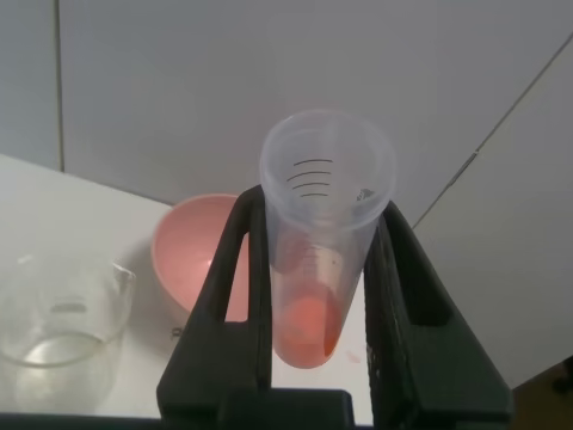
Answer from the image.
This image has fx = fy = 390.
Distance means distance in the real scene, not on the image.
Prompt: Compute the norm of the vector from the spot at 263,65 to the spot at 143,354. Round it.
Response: 27 cm

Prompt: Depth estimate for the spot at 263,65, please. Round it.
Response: 34 cm

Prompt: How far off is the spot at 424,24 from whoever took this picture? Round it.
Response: 31 cm

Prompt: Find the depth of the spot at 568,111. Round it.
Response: 36 cm

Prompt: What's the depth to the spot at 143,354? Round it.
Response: 32 cm

